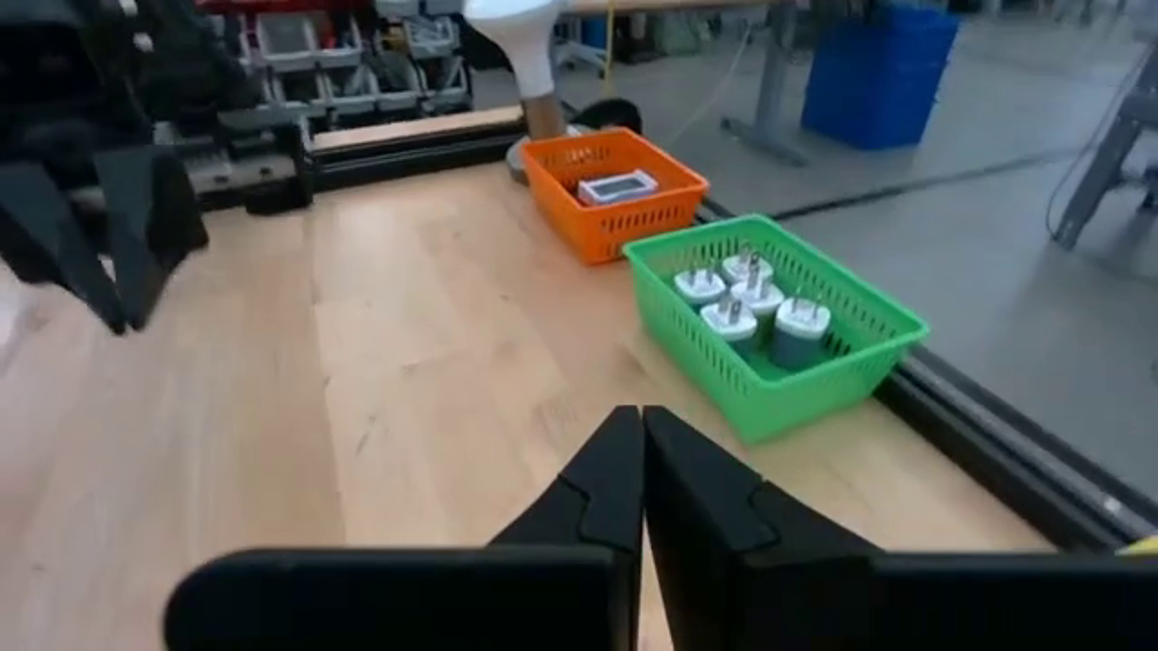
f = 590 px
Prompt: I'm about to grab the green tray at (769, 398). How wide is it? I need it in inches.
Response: 6.0 inches.

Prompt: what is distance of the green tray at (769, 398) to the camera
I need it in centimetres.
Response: 29.2 centimetres.

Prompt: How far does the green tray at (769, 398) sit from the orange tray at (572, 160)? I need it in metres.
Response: 0.348 metres.

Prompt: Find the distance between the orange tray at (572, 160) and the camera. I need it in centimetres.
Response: 56.1 centimetres.

